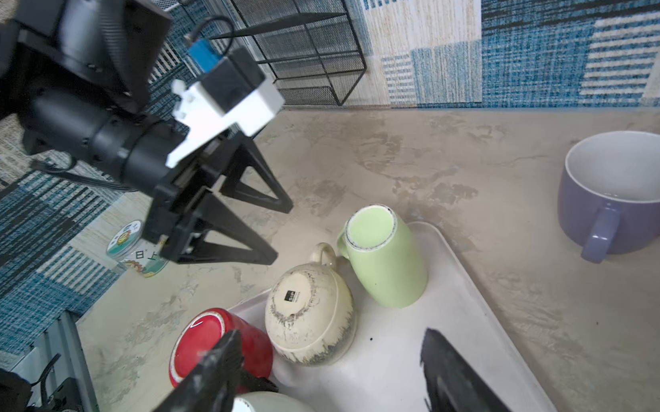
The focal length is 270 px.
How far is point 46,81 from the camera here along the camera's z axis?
0.183 meters

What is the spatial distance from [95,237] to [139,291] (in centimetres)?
20.5

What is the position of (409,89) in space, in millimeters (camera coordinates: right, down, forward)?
(174, -241, 582)

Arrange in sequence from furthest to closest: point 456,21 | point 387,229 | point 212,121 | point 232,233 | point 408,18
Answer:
point 408,18, point 456,21, point 387,229, point 232,233, point 212,121

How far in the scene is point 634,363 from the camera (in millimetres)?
226

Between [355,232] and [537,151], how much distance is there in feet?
1.007

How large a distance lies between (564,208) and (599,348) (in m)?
0.125

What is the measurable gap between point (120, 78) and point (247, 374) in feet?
0.905

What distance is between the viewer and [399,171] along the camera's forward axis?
0.472 meters

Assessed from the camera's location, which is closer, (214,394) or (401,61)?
(214,394)

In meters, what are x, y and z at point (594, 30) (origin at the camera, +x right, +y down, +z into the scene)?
(0.365, -0.228, 0.358)

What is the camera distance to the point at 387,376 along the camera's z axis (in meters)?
0.291

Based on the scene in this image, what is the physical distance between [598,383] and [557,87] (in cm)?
40.5

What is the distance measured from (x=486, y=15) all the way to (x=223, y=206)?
19.02 inches

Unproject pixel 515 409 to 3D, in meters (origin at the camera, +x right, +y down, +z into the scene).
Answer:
(0.159, 0.163, 0.236)

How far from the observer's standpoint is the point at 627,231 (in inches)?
9.45

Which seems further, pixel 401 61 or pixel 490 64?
pixel 401 61

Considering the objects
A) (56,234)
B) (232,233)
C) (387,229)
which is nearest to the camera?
(232,233)

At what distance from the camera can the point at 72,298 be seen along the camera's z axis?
24.99 inches

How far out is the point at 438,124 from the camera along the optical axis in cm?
50.6

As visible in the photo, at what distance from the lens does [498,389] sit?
9.77 inches

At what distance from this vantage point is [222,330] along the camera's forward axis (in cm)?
30.5

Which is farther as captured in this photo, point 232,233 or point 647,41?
point 647,41
